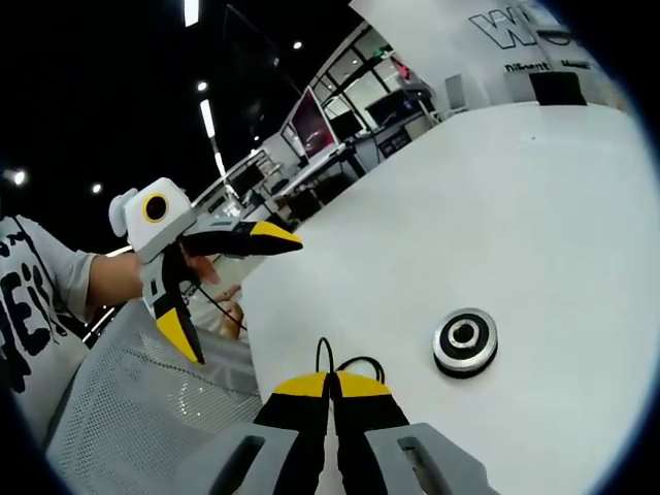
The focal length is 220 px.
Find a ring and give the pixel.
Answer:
(323, 353)

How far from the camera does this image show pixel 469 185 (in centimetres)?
25.2

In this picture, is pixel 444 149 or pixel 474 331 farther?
pixel 444 149

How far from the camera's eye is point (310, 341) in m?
0.209

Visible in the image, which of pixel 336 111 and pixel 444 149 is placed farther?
pixel 336 111

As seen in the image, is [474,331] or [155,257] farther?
[155,257]

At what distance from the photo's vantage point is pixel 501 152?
261mm

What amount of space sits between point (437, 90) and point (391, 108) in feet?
3.356

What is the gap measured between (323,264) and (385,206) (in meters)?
0.148

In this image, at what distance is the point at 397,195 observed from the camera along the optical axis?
14.36 inches

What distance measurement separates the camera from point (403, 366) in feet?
0.437

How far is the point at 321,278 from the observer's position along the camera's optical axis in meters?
0.294

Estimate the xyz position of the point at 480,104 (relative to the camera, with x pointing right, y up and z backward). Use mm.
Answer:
(1372, 1469, -1260)

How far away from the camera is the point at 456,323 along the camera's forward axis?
0.113 m

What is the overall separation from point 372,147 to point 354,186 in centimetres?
153.7

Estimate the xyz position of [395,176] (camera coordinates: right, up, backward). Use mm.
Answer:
(145, 197, -459)

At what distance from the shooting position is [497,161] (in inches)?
9.87

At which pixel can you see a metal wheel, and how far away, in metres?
(466, 342), 0.100 metres

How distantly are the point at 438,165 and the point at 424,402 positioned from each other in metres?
0.415
